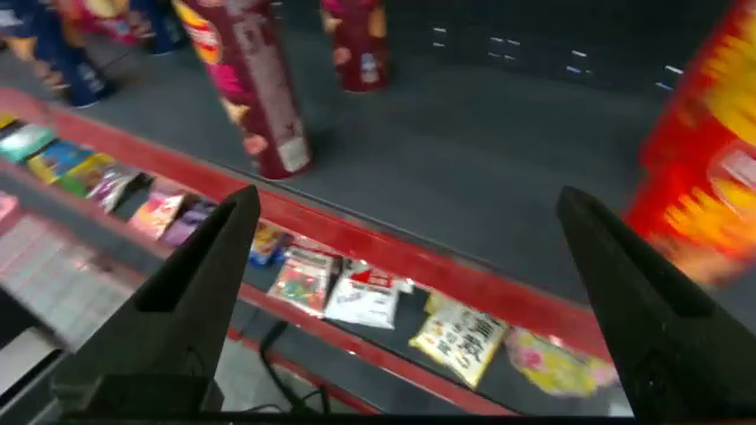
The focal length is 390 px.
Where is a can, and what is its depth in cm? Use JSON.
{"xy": [229, 25], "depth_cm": 28.0}
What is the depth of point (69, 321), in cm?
130.9
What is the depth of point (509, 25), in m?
0.469
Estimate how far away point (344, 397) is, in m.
1.103
